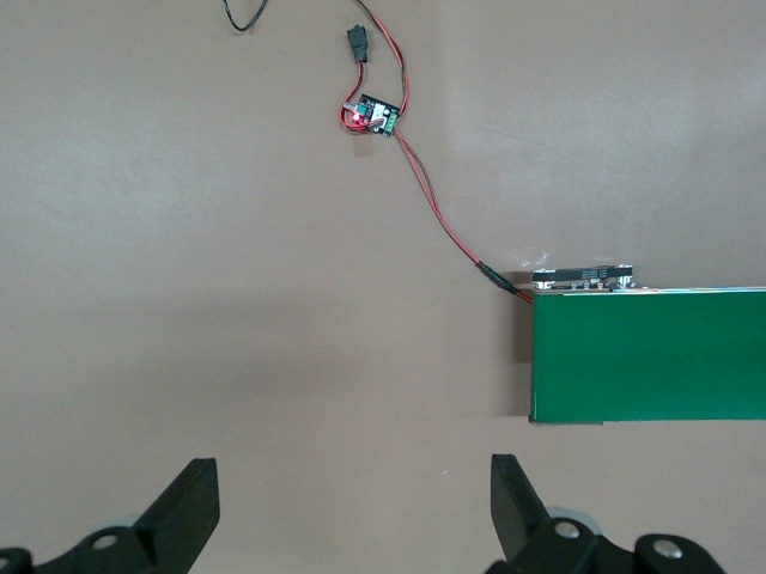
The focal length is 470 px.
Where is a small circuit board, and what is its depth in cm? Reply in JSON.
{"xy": [374, 113], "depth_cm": 53.9}
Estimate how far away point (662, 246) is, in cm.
56.1
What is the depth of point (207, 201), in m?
0.58
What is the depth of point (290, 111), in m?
0.56
